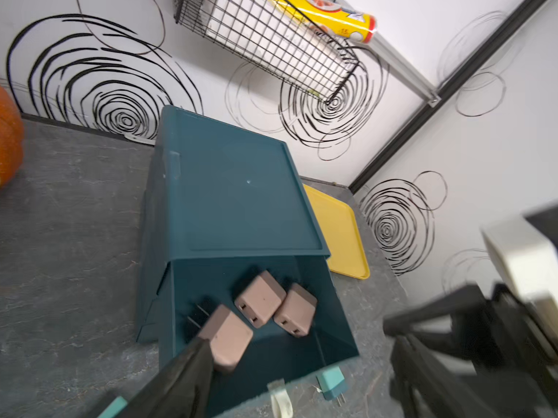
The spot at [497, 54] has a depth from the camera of 610 mm.
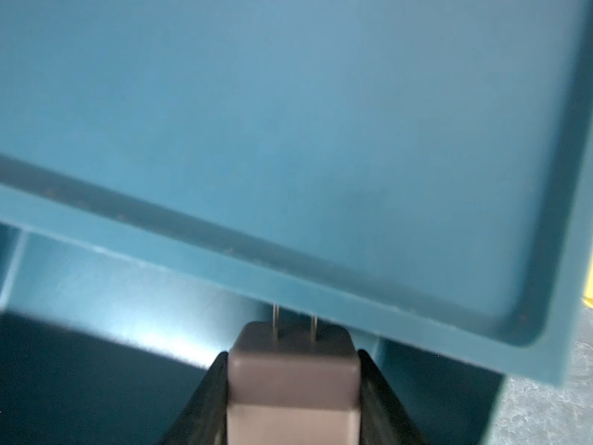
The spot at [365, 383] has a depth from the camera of 77 mm.
